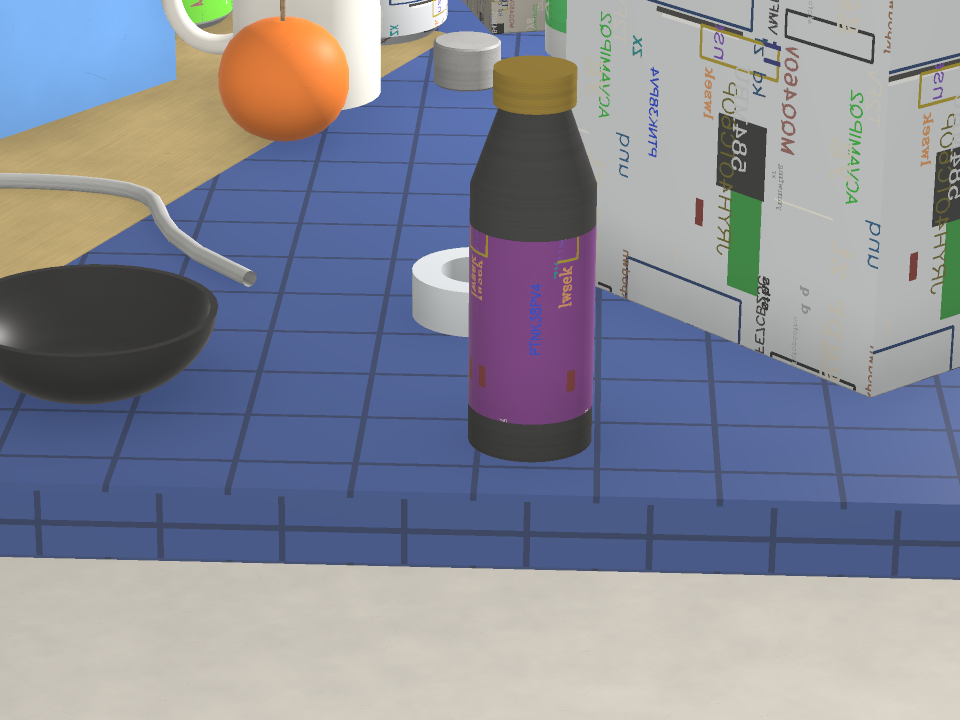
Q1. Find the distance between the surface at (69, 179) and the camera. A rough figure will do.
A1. Looking through the camera, the surface at (69, 179) is about 1.5 metres away.

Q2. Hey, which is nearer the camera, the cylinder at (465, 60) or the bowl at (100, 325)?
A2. In this photo, of the cylinder at (465, 60) and the bowl at (100, 325), the one closer to the camera is the bowl.

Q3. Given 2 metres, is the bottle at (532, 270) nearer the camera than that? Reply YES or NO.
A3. YES

